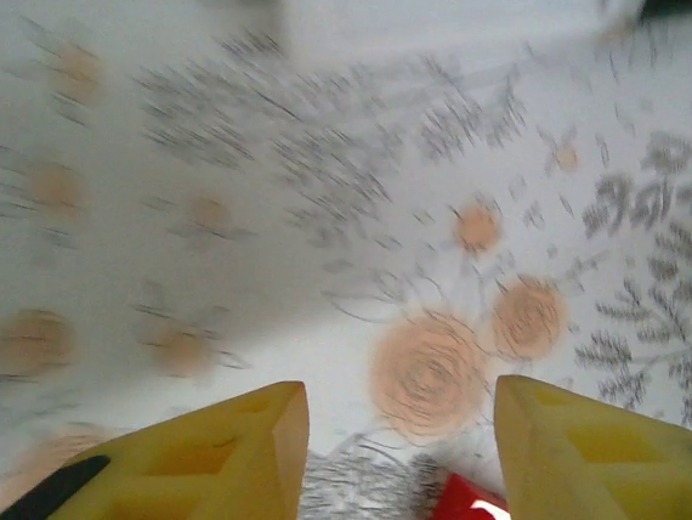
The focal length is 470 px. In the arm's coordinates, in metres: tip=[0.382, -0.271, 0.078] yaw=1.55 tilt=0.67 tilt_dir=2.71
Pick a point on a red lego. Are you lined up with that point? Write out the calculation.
Red lego: pixel (465, 501)
Spot straight below the gripper: (343, 366)
Error right in the image ≈ 0.038 m
Error up in the image ≈ -0.042 m
Image right, in the arm's axes = (cos(yaw), sin(yaw)) = (cos(1.55), sin(1.55)) = (0.021, 1.000)
Image up, in the arm's axes = (-sin(yaw), cos(yaw)) = (-1.000, 0.021)
Move = error right * image right + error up * image up = 0.038 * (0.021, 1.000) + (-0.042) * (-1.000, 0.021) = (0.043, 0.037) m
New position = tip + move = (0.382, -0.271) + (0.043, 0.037) = (0.425, -0.234) m
Length of the move = sqrt(0.043^2 + 0.037^2) = 0.057 m
Lined up (within 0.02 m)? 0.057 >= 0.02, so no
